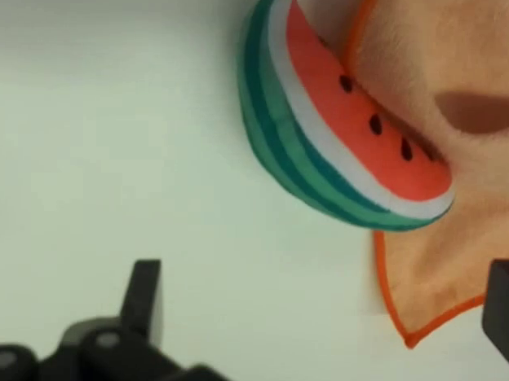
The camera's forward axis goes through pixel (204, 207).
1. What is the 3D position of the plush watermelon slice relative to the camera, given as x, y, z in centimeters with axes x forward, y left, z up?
(23.8, -6.2, 3.2)
